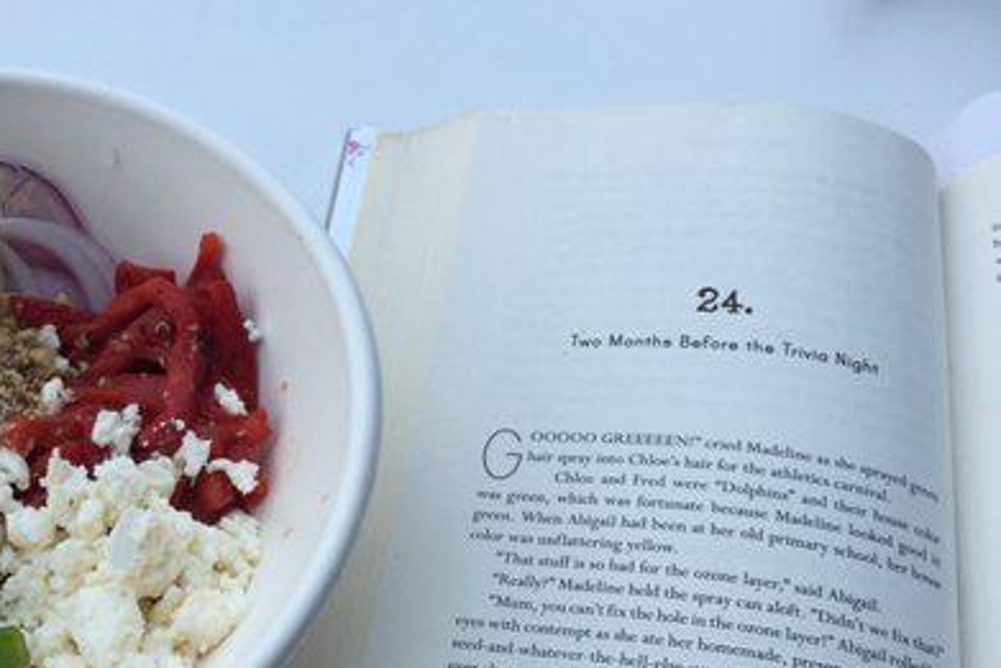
### What's the range from the camera to the sliced red onion located at (62, 254) (cm)?
53.6 cm.

### Between the crumbled feta cheese located at (88, 620) and the sliced red onion located at (62, 254), how far is it (cm)?
11.9 cm.

### What's the distance from my viewpoint to the crumbled feta cheese located at (88, 620) (cm)?
46.8 cm.

### distance from camera to the book page located at (654, 554) (cm)?
49.3 cm.

